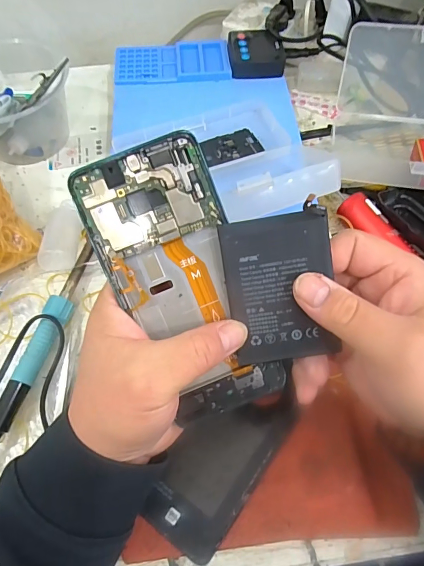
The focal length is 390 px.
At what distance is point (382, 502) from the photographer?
0.961 feet

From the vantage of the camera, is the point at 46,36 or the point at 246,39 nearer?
the point at 246,39

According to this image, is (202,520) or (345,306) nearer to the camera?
(345,306)

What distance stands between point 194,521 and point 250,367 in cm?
12.9

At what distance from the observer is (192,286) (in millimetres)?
230

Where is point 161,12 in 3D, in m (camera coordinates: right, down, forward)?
(-0.078, -0.422, 0.609)

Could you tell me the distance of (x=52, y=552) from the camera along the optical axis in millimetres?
212

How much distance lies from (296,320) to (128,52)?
46.8 centimetres

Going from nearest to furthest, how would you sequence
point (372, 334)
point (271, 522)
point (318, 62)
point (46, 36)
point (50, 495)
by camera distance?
point (372, 334) → point (50, 495) → point (271, 522) → point (318, 62) → point (46, 36)

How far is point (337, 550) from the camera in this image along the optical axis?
0.29 meters

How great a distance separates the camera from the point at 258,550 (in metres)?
0.30

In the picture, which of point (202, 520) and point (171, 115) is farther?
point (171, 115)

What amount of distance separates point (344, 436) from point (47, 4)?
694 mm

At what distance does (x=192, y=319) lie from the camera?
233 mm

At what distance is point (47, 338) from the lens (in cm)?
35.1

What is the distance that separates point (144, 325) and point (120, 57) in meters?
0.44

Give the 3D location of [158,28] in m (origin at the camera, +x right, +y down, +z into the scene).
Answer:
(-0.085, -0.406, 0.623)

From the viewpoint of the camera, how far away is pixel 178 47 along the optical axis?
52.5 cm

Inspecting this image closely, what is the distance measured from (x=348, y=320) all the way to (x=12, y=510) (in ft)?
0.70

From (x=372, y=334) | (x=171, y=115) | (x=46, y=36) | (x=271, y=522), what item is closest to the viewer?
(x=372, y=334)

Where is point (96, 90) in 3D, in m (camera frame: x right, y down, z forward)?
(-0.159, -0.264, 0.537)

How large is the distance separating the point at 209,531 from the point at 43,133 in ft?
1.49

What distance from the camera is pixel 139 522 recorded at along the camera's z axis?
277 mm
